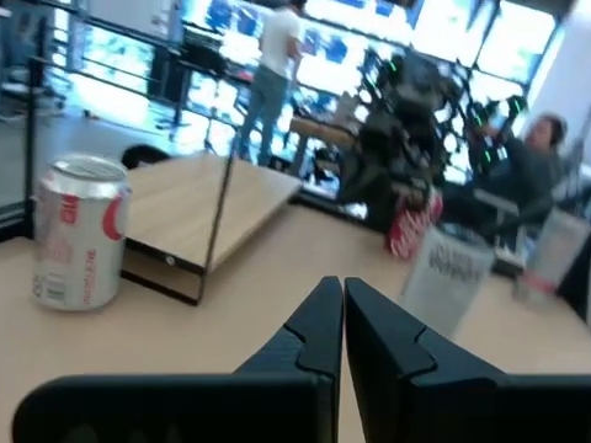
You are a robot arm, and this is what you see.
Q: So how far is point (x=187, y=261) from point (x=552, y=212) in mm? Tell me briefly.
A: In the real scene, point (x=187, y=261) and point (x=552, y=212) are separated by 586 mm, point to point.
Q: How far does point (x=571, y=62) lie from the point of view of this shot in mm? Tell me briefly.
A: The estimated depth of point (x=571, y=62) from the camera is 2802 mm.
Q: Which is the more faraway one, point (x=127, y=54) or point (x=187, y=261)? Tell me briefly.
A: Of point (x=127, y=54) and point (x=187, y=261), the more remote from the camera is point (x=127, y=54).
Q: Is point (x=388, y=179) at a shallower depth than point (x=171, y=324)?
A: No.
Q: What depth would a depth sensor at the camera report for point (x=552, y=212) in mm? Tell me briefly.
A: The estimated depth of point (x=552, y=212) from the camera is 636 mm.
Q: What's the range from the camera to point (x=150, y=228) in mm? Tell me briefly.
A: The distance between the lens and point (x=150, y=228) is 396 mm.
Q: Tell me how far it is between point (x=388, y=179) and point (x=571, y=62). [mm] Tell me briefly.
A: As the crow flies, point (x=388, y=179) to point (x=571, y=62) is 3123 mm.
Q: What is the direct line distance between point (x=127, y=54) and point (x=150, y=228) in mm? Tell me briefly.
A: Measured in 3D, the distance from point (x=127, y=54) to point (x=150, y=228) is 4298 mm.
